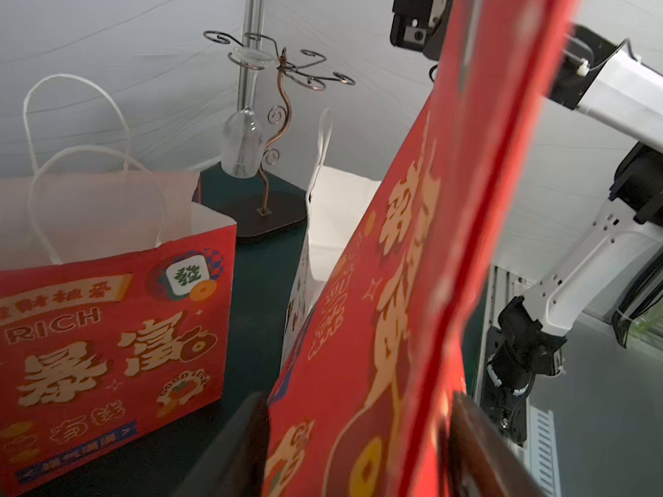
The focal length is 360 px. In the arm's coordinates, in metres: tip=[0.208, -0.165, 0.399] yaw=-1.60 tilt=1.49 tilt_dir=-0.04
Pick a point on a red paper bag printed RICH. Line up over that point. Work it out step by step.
Red paper bag printed RICH: pixel (74, 347)
Where the gripper would land: (359, 415)
Gap right in the picture ≈ -0.200 m
Gap up in the picture ≈ 0.148 m
Picture right, in the arm's axes = (cos(yaw), sin(yaw)) = (cos(-1.60), sin(-1.60)) = (-0.029, -1.000)
Picture up, in the arm's axes = (-sin(yaw), cos(yaw)) = (1.000, -0.029)
Move = gap right × picture right + gap up × picture up = -0.200 × (-0.029, -1.000) + 0.148 × (1.000, -0.029) = (0.154, 0.196) m
Target = tip + move = (0.208, -0.165) + (0.154, 0.196) = (0.362, 0.031) m
Length of the move = √(0.154² + 0.196²) = 0.249 m
Lined up before the move (within 0.02 m)? 0.249 ≥ 0.02, so no
